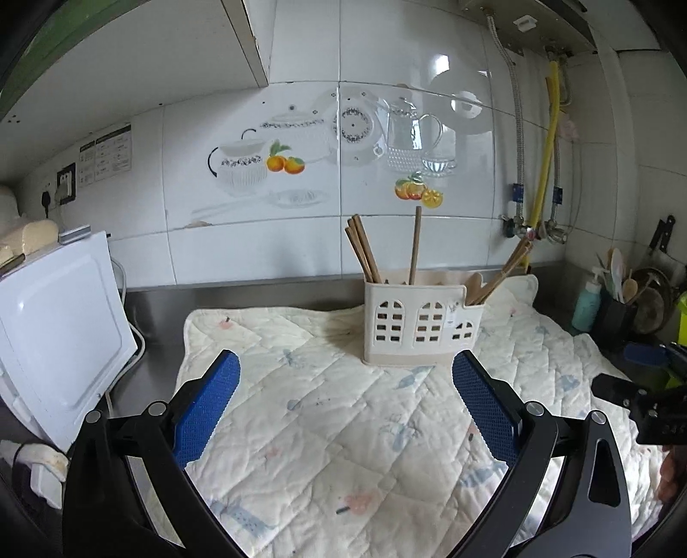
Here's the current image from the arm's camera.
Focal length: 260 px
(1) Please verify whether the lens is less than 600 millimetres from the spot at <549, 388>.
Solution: Yes
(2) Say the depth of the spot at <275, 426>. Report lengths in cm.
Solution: 28.6
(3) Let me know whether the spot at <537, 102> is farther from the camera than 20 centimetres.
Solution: Yes
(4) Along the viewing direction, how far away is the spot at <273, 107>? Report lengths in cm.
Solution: 36.9
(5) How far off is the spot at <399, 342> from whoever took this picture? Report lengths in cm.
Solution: 39.3
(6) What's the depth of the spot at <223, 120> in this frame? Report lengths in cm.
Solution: 36.0
